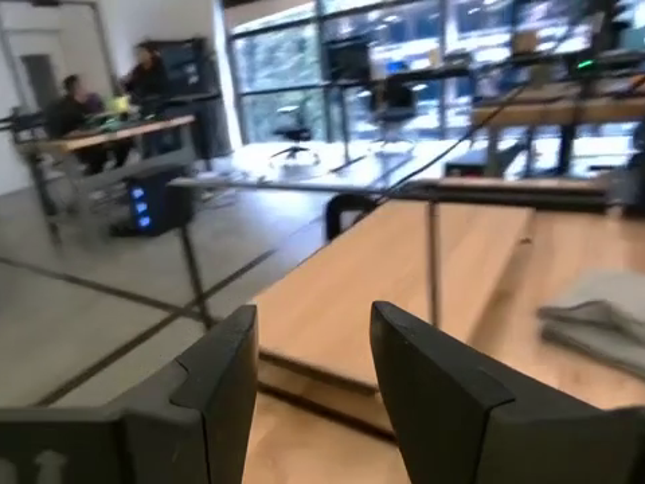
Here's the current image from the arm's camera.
(1) Which way, and how far, should the hand shift sideways to be centered on the grey cloth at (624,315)? Roughly is fine.
Solution: Right 272 millimetres
(2) If the end effector travels 90 millimetres straight along where it's pointed, does it stop short of the grey cloth?
Solution: Yes
